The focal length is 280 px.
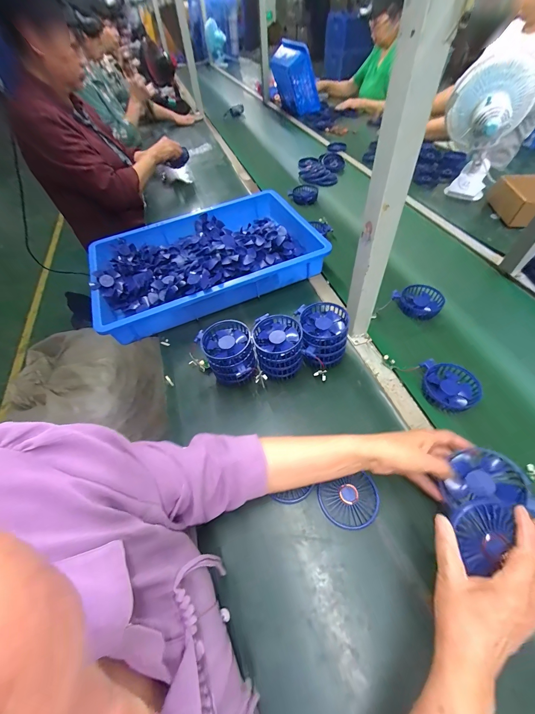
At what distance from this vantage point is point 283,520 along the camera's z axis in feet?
1.362

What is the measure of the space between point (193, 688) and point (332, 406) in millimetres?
407

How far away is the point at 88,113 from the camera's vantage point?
3.232 feet

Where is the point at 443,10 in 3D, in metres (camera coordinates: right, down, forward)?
(0.155, -0.305, 0.245)

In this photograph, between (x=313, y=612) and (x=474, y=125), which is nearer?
(x=313, y=612)

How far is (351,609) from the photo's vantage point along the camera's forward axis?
0.350 meters

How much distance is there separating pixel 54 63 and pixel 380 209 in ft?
3.652

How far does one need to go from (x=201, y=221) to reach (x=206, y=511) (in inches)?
29.63

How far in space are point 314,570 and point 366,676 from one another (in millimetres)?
108

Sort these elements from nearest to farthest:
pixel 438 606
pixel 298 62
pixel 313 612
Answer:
pixel 438 606
pixel 313 612
pixel 298 62

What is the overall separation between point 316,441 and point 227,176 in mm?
1295

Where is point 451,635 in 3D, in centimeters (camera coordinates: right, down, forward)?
(16.7, 25.3, 25.3)

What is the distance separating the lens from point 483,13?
911 millimetres

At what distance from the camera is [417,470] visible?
13.89 inches

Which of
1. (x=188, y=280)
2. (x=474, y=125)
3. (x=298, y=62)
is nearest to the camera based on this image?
(x=188, y=280)

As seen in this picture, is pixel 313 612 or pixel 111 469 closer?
pixel 111 469

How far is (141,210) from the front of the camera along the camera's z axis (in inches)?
45.62

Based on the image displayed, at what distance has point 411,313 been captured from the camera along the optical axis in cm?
61.6

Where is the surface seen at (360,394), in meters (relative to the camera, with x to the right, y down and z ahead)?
(0.173, 0.071, 0.520)

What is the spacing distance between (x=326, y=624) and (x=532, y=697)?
8.51 inches

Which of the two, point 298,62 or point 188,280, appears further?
point 298,62

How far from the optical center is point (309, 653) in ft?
1.091

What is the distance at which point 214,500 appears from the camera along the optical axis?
35.0cm
